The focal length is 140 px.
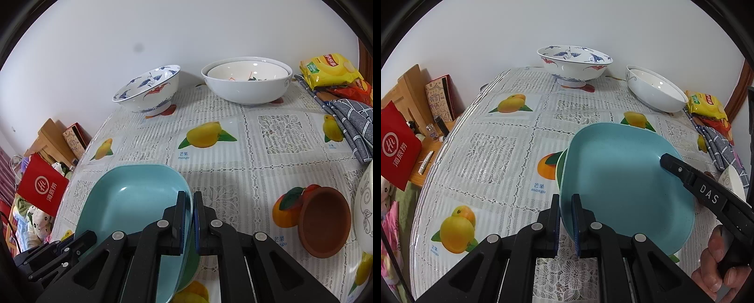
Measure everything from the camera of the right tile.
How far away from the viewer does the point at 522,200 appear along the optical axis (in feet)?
0.505

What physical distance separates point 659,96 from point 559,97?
220 millimetres

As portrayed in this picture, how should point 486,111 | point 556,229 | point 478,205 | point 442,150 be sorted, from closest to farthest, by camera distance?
1. point 556,229
2. point 478,205
3. point 442,150
4. point 486,111

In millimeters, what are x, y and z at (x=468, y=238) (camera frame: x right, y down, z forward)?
(-111, 87, 118)

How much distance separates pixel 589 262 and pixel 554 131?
0.601 feet

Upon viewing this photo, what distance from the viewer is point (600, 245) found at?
0.205 feet

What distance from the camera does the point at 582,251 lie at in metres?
0.064

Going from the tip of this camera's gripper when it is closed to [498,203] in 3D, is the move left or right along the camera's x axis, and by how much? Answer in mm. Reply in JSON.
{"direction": "left", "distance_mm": 78}

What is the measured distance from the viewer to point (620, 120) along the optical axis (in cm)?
24.0

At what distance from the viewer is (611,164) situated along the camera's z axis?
0.520ft

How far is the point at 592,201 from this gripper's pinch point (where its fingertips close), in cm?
2.8

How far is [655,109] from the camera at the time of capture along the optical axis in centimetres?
29.3

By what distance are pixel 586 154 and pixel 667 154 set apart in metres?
0.103

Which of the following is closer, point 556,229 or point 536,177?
point 556,229

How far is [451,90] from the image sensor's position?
409 millimetres

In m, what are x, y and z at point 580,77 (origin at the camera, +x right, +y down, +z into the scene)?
(0.031, -0.174, 0.258)

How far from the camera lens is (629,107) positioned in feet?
0.926

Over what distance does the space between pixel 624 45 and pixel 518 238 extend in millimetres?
492

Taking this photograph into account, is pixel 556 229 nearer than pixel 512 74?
Yes

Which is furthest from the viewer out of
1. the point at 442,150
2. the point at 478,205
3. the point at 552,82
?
the point at 552,82

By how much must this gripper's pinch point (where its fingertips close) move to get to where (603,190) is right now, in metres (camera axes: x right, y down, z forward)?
(0.041, -0.004, 0.015)

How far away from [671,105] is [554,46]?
33.5 centimetres

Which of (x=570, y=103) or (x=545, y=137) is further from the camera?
(x=570, y=103)

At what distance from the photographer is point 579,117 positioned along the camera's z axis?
24.0 cm

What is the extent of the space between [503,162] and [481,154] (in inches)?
1.56

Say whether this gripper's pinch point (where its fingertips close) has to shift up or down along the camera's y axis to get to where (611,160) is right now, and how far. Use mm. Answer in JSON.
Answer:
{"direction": "up", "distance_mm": 37}

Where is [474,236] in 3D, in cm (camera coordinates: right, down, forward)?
(-10.2, 8.4, 12.1)
